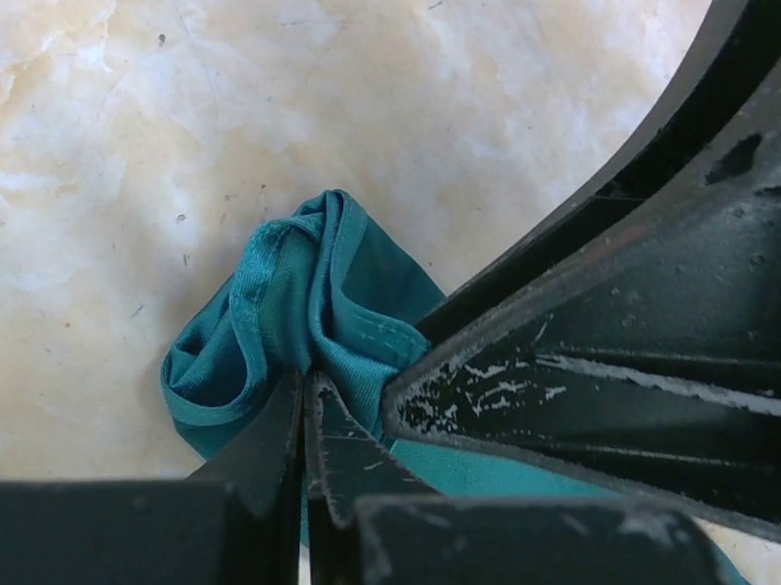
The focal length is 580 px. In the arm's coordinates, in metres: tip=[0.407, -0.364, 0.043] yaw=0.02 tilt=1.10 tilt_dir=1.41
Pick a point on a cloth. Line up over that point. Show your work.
Cloth: at (326, 295)
Spot straight below the gripper: (281, 388)
Gap right in the picture ≈ 0.001 m
Gap up in the picture ≈ 0.022 m
Picture right, in the arm's axes = (cos(yaw), sin(yaw)) = (cos(0.02), sin(0.02)) = (1.000, 0.020)
Picture up, in the arm's axes = (-sin(yaw), cos(yaw)) = (-0.020, 1.000)
Move = gap right × picture right + gap up × picture up = 0.001 × (1.000, 0.020) + 0.022 × (-0.020, 1.000) = (0.001, 0.022) m
Goal = tip + move = (0.407, -0.364) + (0.001, 0.022) = (0.408, -0.342) m
Length of the move = √(0.001² + 0.022²) = 0.022 m
Lined up already (within 0.02 m)? 0.022 ≥ 0.02, so no
